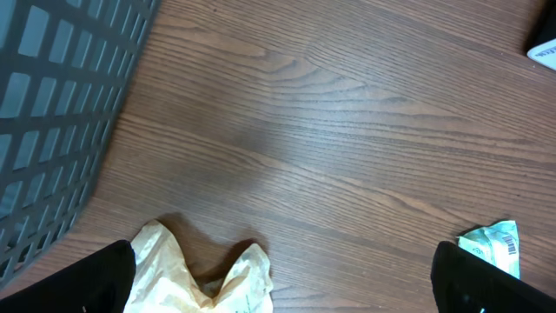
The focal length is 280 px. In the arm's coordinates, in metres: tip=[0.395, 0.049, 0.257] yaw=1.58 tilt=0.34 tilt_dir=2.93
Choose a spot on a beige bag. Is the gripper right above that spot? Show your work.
Beige bag: pixel (167, 292)
Going straight down, the gripper lands at: (263, 158)
Error right in the image ≈ -0.108 m
Error up in the image ≈ -0.143 m
Image right, in the arm's axes = (cos(yaw), sin(yaw)) = (cos(1.58), sin(1.58)) = (-0.009, 1.000)
Image up, in the arm's axes = (-sin(yaw), cos(yaw)) = (-1.000, -0.009)
Move = error right × image right + error up × image up = -0.108 × (-0.009, 1.000) + (-0.143) × (-1.000, -0.009) = (0.144, -0.107) m
Target = tip + move = (0.395, 0.049) + (0.144, -0.107) = (0.539, -0.058) m
Distance to move = √(0.144² + (-0.107)²) = 0.179 m
Lined up (within 0.02 m)? 0.179 ≥ 0.02, so no
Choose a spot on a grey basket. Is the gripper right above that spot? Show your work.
Grey basket: pixel (72, 40)
Going straight down, the gripper lands at: (263, 158)
Error right in the image ≈ -0.128 m
Error up in the image ≈ 0.097 m
Image right, in the arm's axes = (cos(yaw), sin(yaw)) = (cos(1.58), sin(1.58)) = (-0.009, 1.000)
Image up, in the arm's axes = (-sin(yaw), cos(yaw)) = (-1.000, -0.009)
Move = error right × image right + error up × image up = -0.128 × (-0.009, 1.000) + 0.097 × (-1.000, -0.009) = (-0.096, -0.129) m
Target = tip + move = (0.395, 0.049) + (-0.096, -0.129) = (0.299, -0.080) m
Distance to move = √((-0.096)² + (-0.129)²) = 0.161 m
Lined up (within 0.02 m)? 0.161 ≥ 0.02, so no
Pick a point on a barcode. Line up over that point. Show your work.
Barcode: pixel (508, 239)
Going straight down, the gripper lands at: (263, 158)
Error right in the image ≈ 0.333 m
Error up in the image ≈ -0.110 m
Image right, in the arm's axes = (cos(yaw), sin(yaw)) = (cos(1.58), sin(1.58)) = (-0.009, 1.000)
Image up, in the arm's axes = (-sin(yaw), cos(yaw)) = (-1.000, -0.009)
Move = error right × image right + error up × image up = 0.333 × (-0.009, 1.000) + (-0.110) × (-1.000, -0.009) = (0.107, 0.334) m
Target = tip + move = (0.395, 0.049) + (0.107, 0.334) = (0.502, 0.383) m
Distance to move = √(0.107² + 0.334²) = 0.351 m
Lined up before moving (within 0.02 m)? 0.351 ≥ 0.02, so no
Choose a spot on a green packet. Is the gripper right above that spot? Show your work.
Green packet: pixel (491, 242)
Going straight down, the gripper lands at: (263, 158)
Error right in the image ≈ 0.305 m
Error up in the image ≈ -0.112 m
Image right, in the arm's axes = (cos(yaw), sin(yaw)) = (cos(1.58), sin(1.58)) = (-0.009, 1.000)
Image up, in the arm's axes = (-sin(yaw), cos(yaw)) = (-1.000, -0.009)
Move = error right × image right + error up × image up = 0.305 × (-0.009, 1.000) + (-0.112) × (-1.000, -0.009) = (0.109, 0.306) m
Target = tip + move = (0.395, 0.049) + (0.109, 0.306) = (0.504, 0.355) m
Distance to move = √(0.109² + 0.306²) = 0.325 m
Lined up (within 0.02 m)? 0.325 ≥ 0.02, so no
